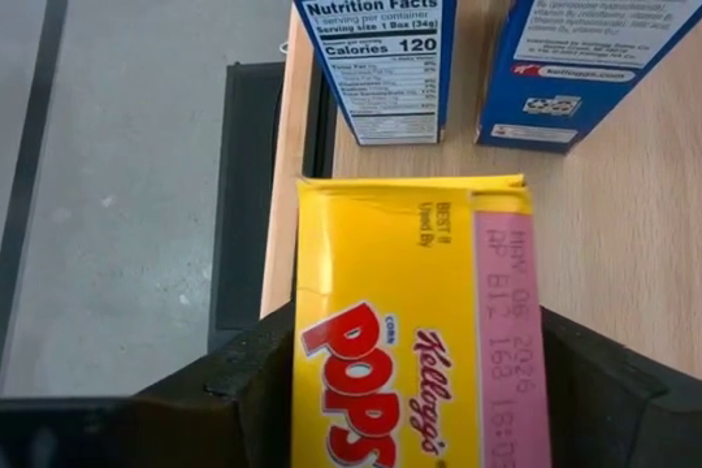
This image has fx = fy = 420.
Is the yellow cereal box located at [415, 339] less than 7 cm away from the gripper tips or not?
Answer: Yes.
